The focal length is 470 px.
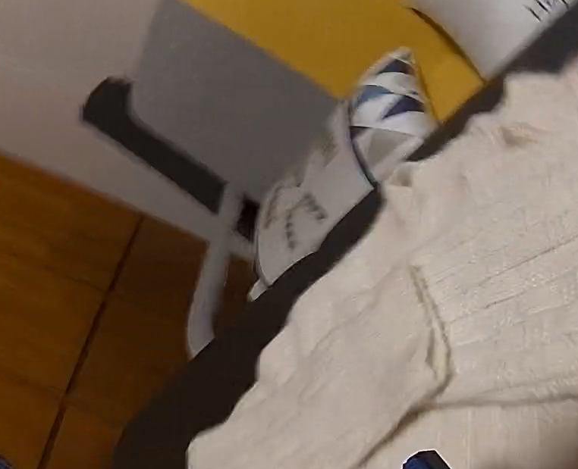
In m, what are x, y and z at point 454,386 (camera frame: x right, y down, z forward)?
(0.076, 0.064, 0.190)

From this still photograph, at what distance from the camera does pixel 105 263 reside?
145.3cm

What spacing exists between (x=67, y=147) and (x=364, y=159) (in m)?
1.188

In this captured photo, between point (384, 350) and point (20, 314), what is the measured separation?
49.70 inches

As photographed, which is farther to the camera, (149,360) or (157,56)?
(149,360)

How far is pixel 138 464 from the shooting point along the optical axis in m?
0.713

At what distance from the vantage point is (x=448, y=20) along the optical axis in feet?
2.089

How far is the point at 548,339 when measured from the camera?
0.521 feet

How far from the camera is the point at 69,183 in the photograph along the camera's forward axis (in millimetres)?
1568

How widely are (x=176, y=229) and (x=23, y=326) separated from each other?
69.7cm

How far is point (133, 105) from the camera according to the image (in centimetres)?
113.7

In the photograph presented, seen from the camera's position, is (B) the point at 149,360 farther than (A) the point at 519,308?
Yes

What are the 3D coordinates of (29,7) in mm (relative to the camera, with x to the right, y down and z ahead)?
(-707, -711, 1100)

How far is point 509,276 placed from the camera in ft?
0.641

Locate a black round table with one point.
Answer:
(197, 369)

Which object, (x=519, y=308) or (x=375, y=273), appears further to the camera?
(x=375, y=273)

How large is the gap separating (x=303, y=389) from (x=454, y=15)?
58.8 centimetres

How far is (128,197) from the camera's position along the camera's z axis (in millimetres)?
1635
